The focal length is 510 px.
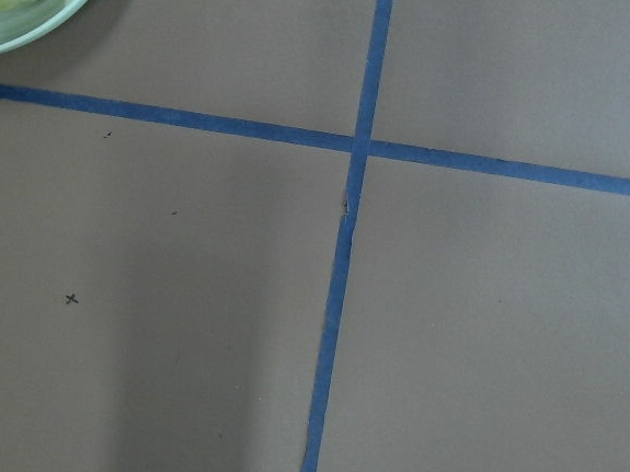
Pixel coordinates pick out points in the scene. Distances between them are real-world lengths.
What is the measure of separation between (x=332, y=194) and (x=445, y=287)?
9.3 centimetres

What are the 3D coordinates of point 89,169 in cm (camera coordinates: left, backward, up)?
(14.4, -32.1, 4.3)

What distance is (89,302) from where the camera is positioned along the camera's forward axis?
0.322m

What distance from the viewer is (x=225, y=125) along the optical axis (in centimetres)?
32.1

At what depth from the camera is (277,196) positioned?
1.056 feet

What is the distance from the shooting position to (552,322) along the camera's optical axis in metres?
0.324

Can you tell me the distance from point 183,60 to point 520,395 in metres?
0.302

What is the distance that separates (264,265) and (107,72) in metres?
0.159

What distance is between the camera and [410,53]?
1.054ft

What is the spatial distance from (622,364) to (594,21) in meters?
0.218

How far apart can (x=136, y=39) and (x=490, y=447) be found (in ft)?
1.126

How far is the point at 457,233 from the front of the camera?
0.323 meters

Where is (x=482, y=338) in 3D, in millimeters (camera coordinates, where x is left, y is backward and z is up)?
(-106, -323, -65)

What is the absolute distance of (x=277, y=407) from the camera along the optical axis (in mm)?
323

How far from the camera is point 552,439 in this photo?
1.063ft

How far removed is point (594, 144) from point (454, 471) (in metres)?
0.226

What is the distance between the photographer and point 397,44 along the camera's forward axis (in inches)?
12.65

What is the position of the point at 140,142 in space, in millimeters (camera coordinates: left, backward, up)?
(111, -321, 59)
